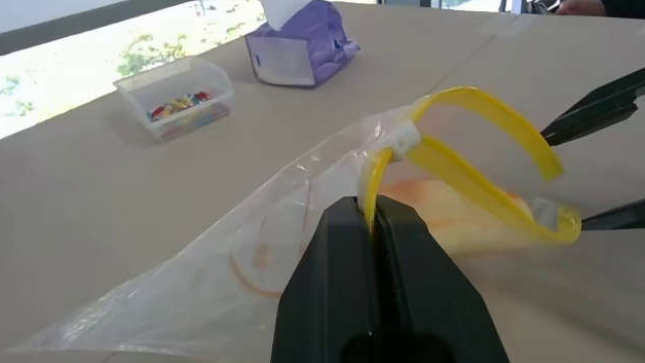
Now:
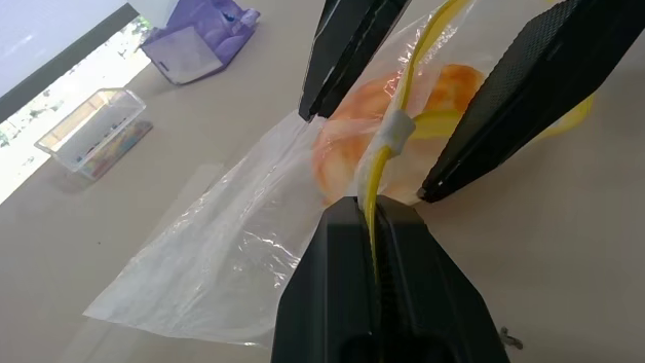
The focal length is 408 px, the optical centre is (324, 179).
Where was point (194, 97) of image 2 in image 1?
[278, 102]
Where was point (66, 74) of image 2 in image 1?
[146, 16]
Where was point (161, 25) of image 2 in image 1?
[276, 26]
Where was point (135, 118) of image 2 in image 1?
[219, 101]
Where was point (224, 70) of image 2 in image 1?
[314, 89]
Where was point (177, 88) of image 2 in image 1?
[260, 85]
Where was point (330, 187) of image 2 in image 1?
hidden
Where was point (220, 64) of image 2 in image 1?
[312, 82]
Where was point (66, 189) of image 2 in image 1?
[126, 136]
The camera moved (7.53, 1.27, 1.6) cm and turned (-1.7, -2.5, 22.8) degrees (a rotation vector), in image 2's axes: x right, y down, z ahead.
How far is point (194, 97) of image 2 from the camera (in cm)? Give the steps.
In image 1: (278, 102)
Lens distortion: small
Without the rotation = (278, 102) rotated by (1.7, 2.5, -22.8) degrees = (267, 111)
Disparity in x = 267 − 194 = 73 px
Pixels from centre = 267 − 324 = -57 px
Depth = (focal length × move right − pixels from centre × move ahead) ÷ disparity = (408 × 7.53 − (-57) × 1.6) ÷ 73 = (3072.24 − (-91.2)) ÷ 73 = 3163.44 ÷ 73 = 43.3 cm
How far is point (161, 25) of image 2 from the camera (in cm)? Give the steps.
In image 1: (276, 26)
Lens distortion: small
Without the rotation = (276, 26) rotated by (1.7, 2.5, -22.8) degrees = (235, 41)
Disparity in x = 235 − 161 = 74 px
Pixels from centre = 235 − 324 = -89 px
Depth = (focal length × move right − pixels from centre × move ahead) ÷ disparity = (408 × 7.53 − (-89) × 1.6) ÷ 74 = (3072.24 − (-142.4)) ÷ 74 = 3214.64 ÷ 74 = 43.4 cm
